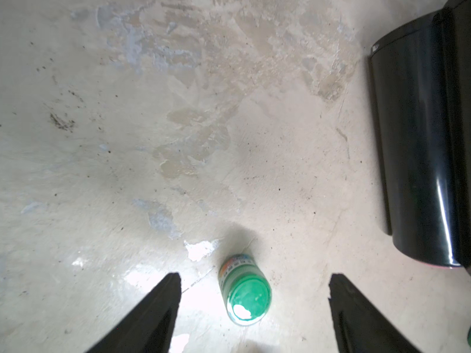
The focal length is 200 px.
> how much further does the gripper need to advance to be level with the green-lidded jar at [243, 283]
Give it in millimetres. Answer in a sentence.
Only counting the approach direction, the green-lidded jar at [243, 283] is forward of the fingertip plane by 24 mm.
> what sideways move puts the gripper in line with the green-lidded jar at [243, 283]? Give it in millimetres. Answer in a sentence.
The sideways correction needed to align the end effector with the green-lidded jar at [243, 283] is 9 mm to the left.
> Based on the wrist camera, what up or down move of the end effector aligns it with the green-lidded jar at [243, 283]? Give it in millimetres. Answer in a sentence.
In the wrist view, the vertical jog that puts the tool tip in line with the green-lidded jar at [243, 283] is 34 mm down.
